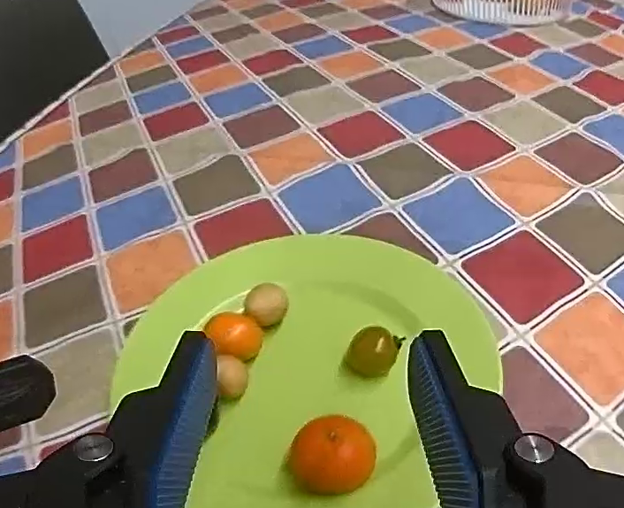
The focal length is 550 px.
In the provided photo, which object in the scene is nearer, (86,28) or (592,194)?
(592,194)

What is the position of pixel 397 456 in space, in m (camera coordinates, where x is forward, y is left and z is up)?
(0.265, -0.043, -0.104)

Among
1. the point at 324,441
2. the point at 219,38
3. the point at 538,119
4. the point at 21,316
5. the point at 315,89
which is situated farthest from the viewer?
the point at 219,38

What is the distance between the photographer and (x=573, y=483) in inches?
2.93

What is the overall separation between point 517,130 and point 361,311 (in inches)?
10.76

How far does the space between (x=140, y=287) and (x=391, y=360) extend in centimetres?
19.5

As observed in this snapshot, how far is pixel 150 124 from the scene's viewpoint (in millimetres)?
581

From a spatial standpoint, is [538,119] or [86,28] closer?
[538,119]

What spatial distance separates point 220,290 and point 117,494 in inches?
11.11

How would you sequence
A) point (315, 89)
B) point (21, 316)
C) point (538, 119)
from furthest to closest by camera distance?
point (315, 89), point (538, 119), point (21, 316)

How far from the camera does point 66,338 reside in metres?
0.355

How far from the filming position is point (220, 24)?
824 mm

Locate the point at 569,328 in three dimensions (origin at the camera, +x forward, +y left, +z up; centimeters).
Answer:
(31.8, -16.3, -5.0)

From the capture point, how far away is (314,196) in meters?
0.448

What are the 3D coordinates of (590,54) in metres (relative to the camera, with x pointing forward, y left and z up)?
(0.618, -0.371, 0.255)

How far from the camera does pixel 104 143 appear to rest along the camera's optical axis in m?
0.561

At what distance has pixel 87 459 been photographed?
7.8 cm

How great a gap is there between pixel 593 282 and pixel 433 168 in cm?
17.6

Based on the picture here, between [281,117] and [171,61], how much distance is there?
0.274 m

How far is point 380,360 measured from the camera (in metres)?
0.296

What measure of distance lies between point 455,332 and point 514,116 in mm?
300

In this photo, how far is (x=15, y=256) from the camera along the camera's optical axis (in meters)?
0.429

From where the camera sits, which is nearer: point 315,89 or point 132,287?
point 132,287
